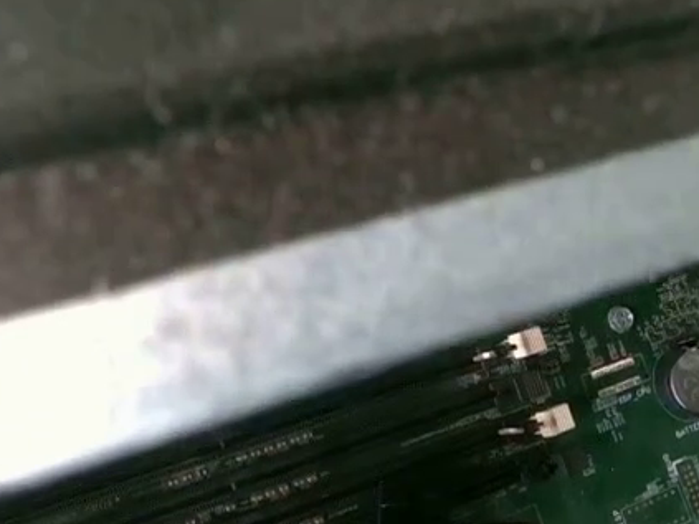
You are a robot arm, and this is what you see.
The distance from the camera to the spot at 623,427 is 184 mm.
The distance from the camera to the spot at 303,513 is 160 mm.
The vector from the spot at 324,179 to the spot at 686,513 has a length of 199 mm.
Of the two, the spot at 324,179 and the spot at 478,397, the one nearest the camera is the spot at 324,179.
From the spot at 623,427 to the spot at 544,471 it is 30 mm.
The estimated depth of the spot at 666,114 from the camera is 28 mm.
